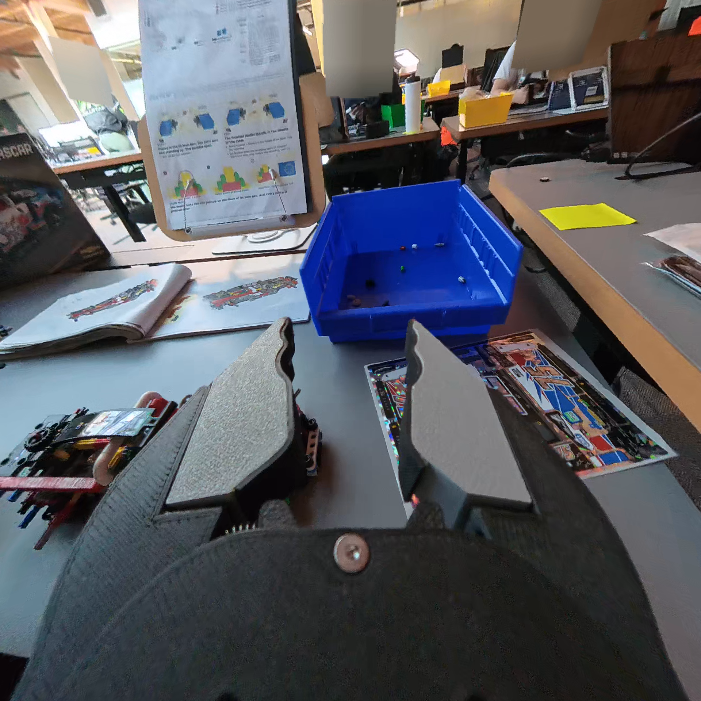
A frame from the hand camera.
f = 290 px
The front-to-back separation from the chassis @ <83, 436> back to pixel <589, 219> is 15.1 cm.
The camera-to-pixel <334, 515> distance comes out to 21.4 cm.
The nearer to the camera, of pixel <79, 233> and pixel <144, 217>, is pixel <79, 233>.
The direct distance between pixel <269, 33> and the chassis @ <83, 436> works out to 69.3 cm.
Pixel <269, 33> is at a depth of 51.7 cm.
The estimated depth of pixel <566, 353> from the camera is 29.8 cm.
